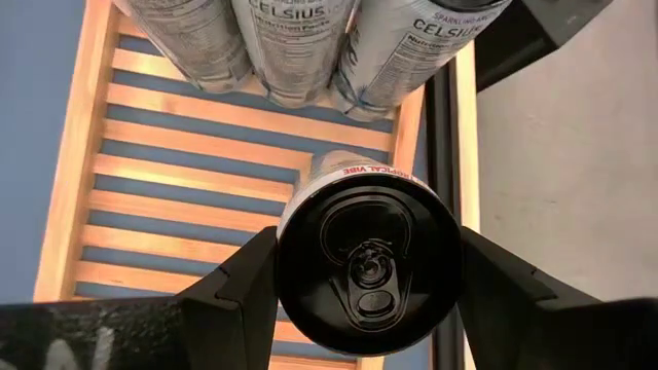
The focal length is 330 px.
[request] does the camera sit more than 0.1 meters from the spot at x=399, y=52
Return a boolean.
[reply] true
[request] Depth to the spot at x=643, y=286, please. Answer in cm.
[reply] From where the picture was taken, the spot at x=643, y=286 is about 120.4 centimeters away.
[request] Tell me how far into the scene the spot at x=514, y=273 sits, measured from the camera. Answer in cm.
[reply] The distance from the camera to the spot at x=514, y=273 is 7.3 centimeters.
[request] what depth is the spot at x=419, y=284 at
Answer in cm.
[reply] The estimated depth of the spot at x=419, y=284 from the camera is 9.4 centimeters.
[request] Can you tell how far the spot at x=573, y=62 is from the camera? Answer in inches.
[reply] Measured from the camera, the spot at x=573, y=62 is 47.7 inches away.
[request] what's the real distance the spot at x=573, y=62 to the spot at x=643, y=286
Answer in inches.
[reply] The 3D distance between the spot at x=573, y=62 and the spot at x=643, y=286 comes to 33.6 inches.
